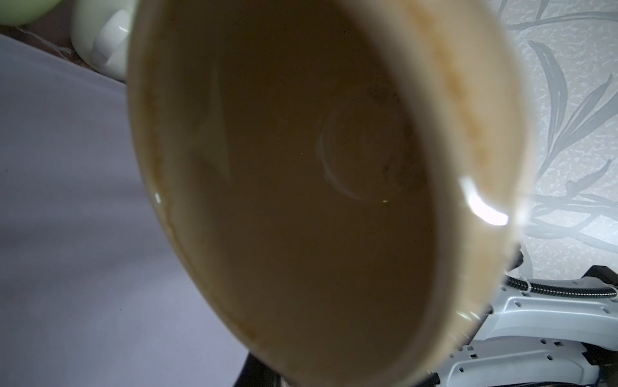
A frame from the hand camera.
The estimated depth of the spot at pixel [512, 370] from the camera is 301 millimeters.
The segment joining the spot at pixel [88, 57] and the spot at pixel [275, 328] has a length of 315 millimeters.
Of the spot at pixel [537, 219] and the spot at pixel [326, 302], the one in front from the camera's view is the spot at pixel [326, 302].
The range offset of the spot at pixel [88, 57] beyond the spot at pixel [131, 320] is 52 millimeters.
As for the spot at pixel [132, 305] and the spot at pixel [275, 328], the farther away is the spot at pixel [132, 305].
